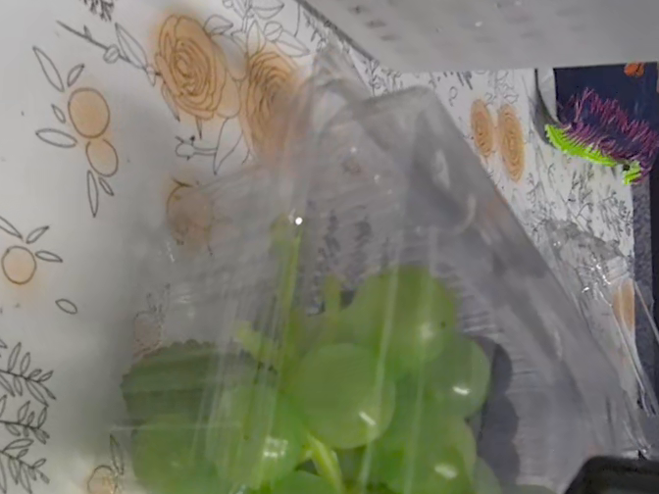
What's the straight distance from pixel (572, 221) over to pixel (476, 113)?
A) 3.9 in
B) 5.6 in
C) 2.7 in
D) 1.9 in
B
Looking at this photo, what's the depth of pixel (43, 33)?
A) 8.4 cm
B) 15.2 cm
B
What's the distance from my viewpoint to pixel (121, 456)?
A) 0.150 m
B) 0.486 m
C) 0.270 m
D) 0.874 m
A
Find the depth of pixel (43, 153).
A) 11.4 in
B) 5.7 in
B
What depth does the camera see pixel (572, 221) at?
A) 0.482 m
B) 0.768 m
A
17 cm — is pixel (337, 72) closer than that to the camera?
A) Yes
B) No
B
